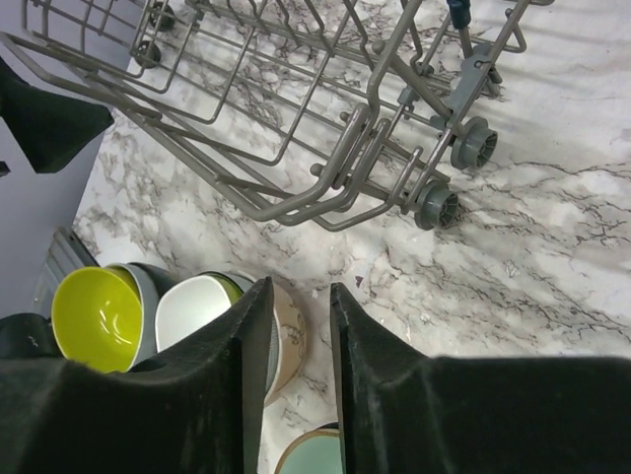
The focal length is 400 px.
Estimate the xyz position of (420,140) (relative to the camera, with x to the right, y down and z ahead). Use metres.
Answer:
(0.082, -0.075, 0.309)

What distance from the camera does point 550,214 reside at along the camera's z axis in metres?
0.251

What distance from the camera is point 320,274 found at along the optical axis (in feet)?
1.150

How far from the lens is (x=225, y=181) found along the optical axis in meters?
0.206

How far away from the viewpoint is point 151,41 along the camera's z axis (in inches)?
20.82

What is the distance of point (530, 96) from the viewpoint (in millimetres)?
266

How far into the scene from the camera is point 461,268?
11.02 inches

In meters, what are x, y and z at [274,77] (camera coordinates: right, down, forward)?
(-0.043, -0.165, 0.412)

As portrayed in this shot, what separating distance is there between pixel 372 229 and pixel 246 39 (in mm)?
280

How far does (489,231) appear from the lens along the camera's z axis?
0.271m

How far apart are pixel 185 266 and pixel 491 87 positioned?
36.2cm

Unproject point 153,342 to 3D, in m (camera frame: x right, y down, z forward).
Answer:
(-0.145, 0.095, 0.354)

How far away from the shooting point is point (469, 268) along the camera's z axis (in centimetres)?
27.7

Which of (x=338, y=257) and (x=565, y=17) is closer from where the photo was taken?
(x=565, y=17)

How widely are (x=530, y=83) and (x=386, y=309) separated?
0.188 m

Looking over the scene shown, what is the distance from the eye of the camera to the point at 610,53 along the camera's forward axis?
0.792 feet

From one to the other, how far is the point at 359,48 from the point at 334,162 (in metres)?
0.240

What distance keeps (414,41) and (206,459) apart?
330 mm

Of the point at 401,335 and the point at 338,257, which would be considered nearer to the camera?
the point at 401,335

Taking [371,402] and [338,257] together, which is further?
[338,257]

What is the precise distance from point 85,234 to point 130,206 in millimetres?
134

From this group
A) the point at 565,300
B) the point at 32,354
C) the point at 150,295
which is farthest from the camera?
the point at 32,354

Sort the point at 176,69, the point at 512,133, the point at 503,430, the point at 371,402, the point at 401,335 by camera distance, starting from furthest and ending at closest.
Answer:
the point at 176,69
the point at 401,335
the point at 512,133
the point at 371,402
the point at 503,430
